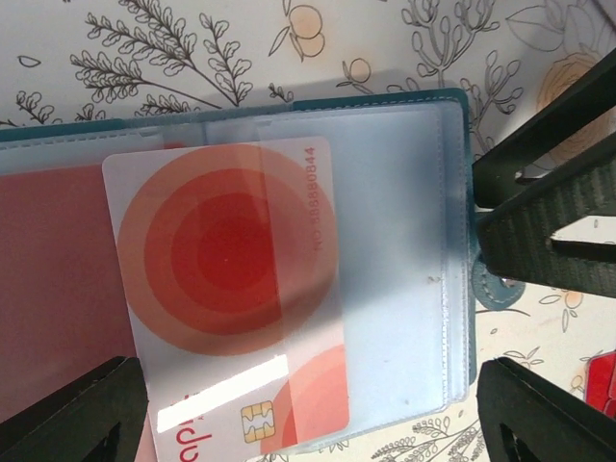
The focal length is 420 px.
Lining my fingers up with the red-dot card at (224, 279) takes a sideways move of 0.9 in to the left.
To line the gripper up with the red-dot card at (224, 279) in its own frame, it must move 0.6 in up.
Projected onto the approach axis, the distance from the fingertips to the red-dot card at (224, 279) comes to 0.7 in.
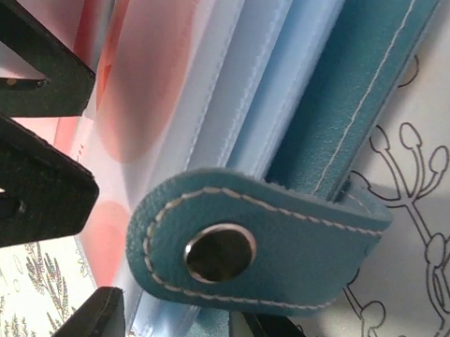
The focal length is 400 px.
Lining my fingers up with the snap strap at (245, 246) takes a sideways move of 0.4 in to the right.
To line the gripper up with the snap strap at (245, 246) in its own frame, it must move 1.3 in up.
